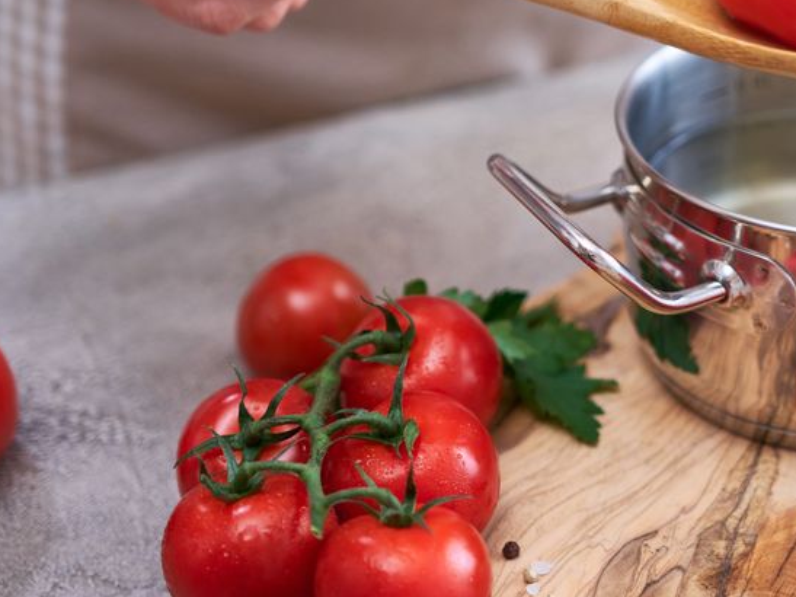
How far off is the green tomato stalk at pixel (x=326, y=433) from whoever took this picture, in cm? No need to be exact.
63 centimeters
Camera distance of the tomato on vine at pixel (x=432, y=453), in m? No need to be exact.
0.64 meters
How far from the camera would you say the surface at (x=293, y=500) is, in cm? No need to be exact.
63 centimeters
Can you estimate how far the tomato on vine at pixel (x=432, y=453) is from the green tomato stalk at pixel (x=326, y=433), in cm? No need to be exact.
3 centimeters
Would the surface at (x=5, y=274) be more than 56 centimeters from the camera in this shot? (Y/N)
Y
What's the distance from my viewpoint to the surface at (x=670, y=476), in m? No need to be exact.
0.71 meters
